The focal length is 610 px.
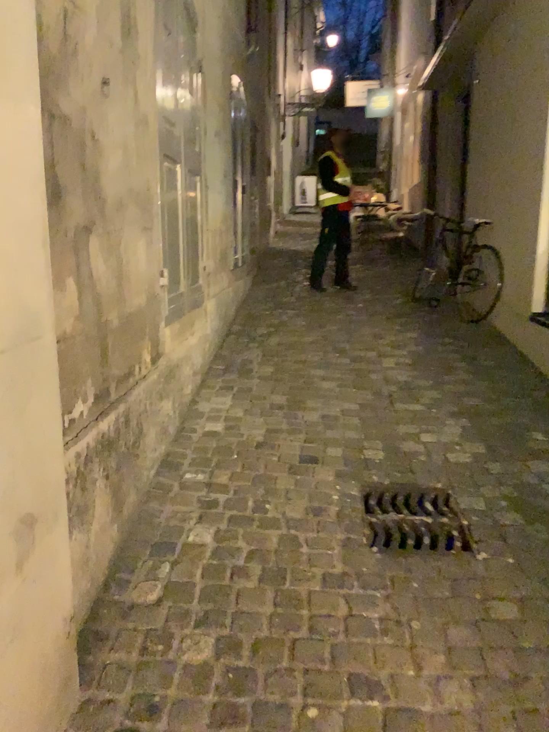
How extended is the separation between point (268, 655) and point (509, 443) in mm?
1777

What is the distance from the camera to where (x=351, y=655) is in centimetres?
167

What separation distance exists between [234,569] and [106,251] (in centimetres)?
114

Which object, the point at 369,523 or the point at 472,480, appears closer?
the point at 369,523

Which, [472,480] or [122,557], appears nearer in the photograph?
[122,557]

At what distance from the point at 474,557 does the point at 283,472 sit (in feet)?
2.95

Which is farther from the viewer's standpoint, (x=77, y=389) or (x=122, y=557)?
(x=122, y=557)

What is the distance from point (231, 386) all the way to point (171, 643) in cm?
210

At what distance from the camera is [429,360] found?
4.27 m

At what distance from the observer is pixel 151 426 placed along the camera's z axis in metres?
2.62

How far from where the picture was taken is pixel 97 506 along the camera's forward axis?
190cm

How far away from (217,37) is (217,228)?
1.38 meters

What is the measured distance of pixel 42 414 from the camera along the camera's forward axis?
1274 millimetres

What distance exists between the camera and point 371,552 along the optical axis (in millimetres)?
2145

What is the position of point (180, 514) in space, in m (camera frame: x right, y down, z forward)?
(-0.35, 0.59, 2.30)

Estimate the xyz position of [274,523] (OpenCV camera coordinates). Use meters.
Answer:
(0.00, 0.62, 2.29)

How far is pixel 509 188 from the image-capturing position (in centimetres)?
449

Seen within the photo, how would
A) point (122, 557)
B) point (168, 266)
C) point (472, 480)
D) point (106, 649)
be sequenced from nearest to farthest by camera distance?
1. point (106, 649)
2. point (122, 557)
3. point (472, 480)
4. point (168, 266)

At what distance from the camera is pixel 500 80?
4738 mm

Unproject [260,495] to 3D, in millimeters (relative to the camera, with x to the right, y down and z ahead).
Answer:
(-54, 560, 2488)

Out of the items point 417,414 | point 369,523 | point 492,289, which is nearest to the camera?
point 369,523

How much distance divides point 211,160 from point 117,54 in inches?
90.9

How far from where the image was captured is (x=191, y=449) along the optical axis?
285 centimetres
